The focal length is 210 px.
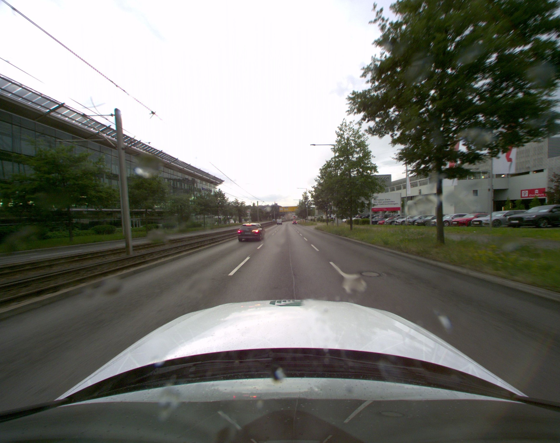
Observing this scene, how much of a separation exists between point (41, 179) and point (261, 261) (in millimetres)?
24146

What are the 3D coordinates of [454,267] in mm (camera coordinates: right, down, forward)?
(4997, 1365, 6130)

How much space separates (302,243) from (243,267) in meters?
8.02

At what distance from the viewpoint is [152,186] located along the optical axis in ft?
105

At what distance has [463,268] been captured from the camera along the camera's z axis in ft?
19.2

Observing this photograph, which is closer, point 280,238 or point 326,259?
point 326,259

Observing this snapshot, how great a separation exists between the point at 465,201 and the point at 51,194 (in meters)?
79.4

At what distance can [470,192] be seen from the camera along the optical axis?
183ft

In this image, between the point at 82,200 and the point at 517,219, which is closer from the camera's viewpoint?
the point at 517,219

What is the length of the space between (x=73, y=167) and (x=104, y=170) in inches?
92.4

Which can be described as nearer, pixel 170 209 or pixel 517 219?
pixel 517 219

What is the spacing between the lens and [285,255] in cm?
945

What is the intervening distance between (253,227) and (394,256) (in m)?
9.58

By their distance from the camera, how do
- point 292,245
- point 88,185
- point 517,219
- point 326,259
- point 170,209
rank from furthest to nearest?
point 170,209 → point 88,185 → point 517,219 → point 292,245 → point 326,259

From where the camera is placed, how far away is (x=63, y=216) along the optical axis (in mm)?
20980

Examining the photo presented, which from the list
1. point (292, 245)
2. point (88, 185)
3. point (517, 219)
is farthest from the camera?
point (88, 185)

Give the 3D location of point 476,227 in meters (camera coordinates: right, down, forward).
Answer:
(14.96, 0.59, 16.29)

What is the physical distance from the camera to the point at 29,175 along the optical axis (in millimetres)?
20984

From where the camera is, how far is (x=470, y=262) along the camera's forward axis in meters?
6.10

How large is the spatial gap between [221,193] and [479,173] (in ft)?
226

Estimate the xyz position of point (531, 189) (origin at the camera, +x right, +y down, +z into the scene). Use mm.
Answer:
(60186, -7416, 51026)

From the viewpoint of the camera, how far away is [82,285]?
189 inches

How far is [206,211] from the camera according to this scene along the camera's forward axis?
54917mm
